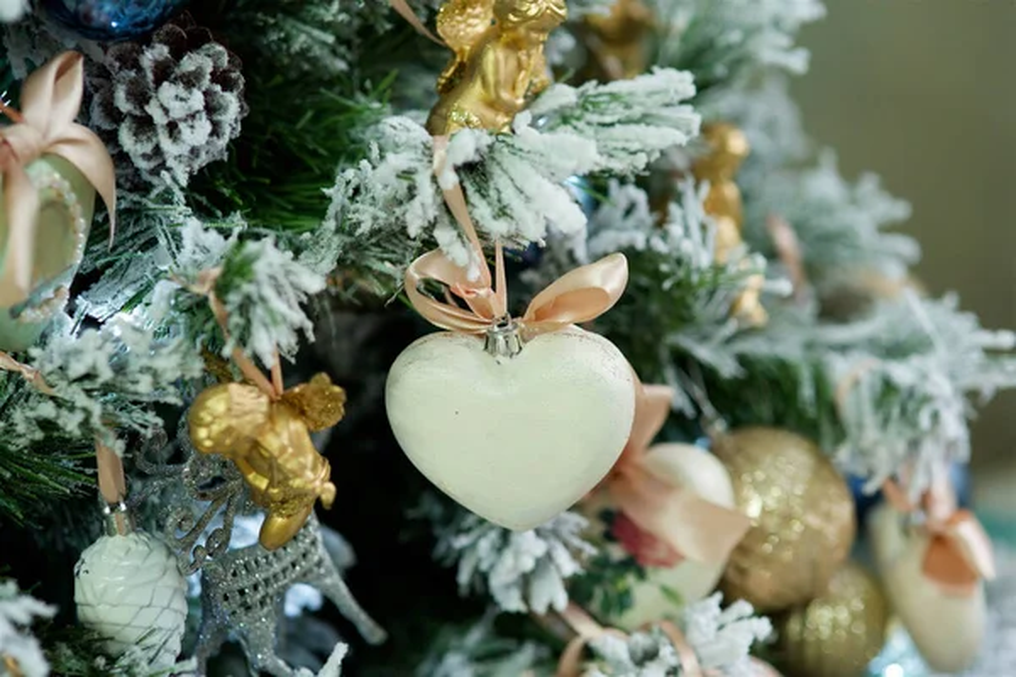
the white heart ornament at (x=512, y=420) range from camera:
0.46 m
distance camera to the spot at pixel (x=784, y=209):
0.71 m
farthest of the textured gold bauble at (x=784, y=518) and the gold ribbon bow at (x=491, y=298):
the textured gold bauble
